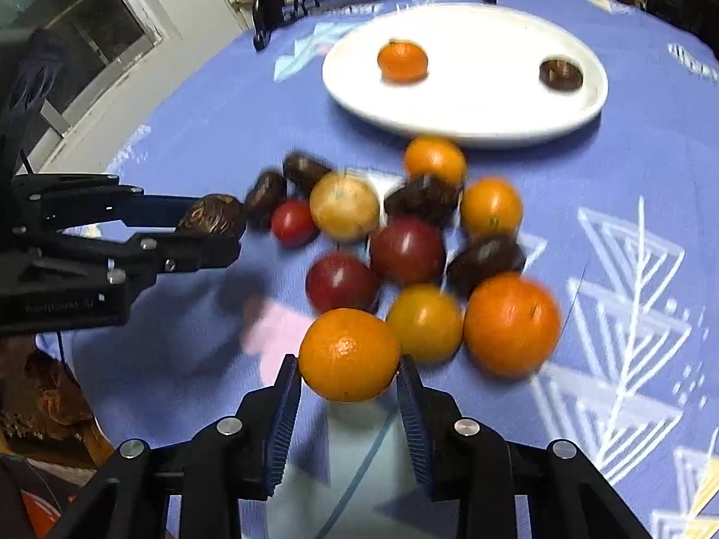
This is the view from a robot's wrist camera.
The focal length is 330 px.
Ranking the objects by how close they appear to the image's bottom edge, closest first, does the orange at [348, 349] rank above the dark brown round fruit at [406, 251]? yes
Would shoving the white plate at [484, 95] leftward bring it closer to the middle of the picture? yes
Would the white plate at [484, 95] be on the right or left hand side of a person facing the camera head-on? left
